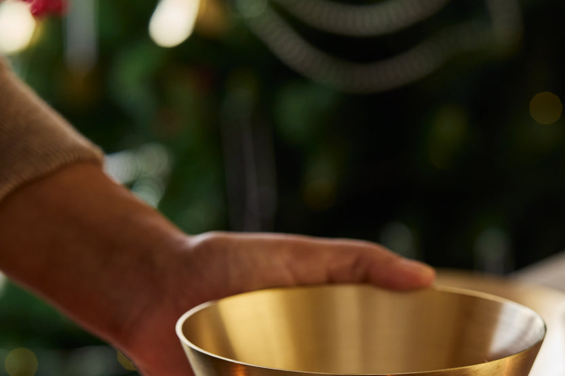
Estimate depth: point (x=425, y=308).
About 30.8 in.
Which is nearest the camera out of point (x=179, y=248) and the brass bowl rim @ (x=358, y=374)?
The brass bowl rim @ (x=358, y=374).
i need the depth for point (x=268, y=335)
About 30.0 in.
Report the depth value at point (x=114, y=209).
About 34.3 in.
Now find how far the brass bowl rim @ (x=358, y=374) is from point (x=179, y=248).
About 10.5 in.
